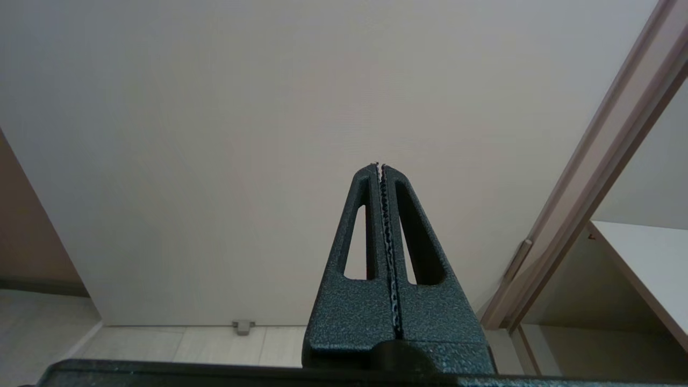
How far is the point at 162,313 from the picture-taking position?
0.844m

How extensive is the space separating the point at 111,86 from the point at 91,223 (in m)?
0.300

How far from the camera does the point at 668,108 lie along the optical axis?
0.489 metres

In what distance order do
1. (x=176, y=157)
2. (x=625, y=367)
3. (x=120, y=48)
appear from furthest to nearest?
(x=625, y=367)
(x=176, y=157)
(x=120, y=48)

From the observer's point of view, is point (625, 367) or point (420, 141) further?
point (625, 367)

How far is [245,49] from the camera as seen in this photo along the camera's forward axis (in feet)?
1.532

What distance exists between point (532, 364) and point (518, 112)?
2.064ft

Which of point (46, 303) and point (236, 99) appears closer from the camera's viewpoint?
point (236, 99)

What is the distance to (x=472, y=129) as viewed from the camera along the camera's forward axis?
549 millimetres

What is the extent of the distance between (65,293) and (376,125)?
933 millimetres

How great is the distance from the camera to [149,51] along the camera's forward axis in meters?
0.466

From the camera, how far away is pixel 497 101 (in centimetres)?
52.0

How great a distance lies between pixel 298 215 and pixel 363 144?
0.193 metres

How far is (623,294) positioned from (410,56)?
72.6cm

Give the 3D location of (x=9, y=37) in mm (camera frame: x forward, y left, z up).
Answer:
(452, 445, 211)

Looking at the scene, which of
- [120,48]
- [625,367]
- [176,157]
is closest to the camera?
[120,48]

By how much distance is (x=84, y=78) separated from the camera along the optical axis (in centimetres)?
48.6

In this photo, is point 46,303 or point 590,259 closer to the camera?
point 590,259

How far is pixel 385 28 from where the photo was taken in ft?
1.489

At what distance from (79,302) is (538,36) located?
114.7 centimetres

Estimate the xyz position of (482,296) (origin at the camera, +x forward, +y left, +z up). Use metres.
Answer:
(0.837, -0.343, -0.249)

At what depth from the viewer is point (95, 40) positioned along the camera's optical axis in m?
0.455

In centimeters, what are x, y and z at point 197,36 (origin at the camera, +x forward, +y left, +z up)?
(45.6, 19.6, 21.4)
